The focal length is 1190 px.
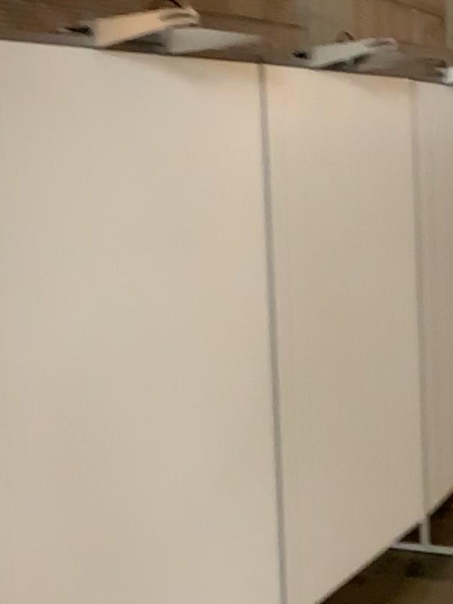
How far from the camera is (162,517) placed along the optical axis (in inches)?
130

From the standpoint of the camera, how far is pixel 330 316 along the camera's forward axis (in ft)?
13.5

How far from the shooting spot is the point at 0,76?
2741mm

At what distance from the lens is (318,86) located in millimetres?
3989

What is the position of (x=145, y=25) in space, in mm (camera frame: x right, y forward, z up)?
(-208, 3065, 714)

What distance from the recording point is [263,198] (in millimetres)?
3694

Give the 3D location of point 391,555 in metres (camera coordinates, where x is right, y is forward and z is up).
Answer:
(0.66, 4.72, -1.01)

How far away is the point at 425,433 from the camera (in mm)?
4954

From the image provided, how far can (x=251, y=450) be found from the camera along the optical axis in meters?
3.69

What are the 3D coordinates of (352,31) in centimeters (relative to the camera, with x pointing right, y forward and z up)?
(51, 472, 109)

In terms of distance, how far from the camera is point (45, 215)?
287cm

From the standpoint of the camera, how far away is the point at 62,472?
295 cm
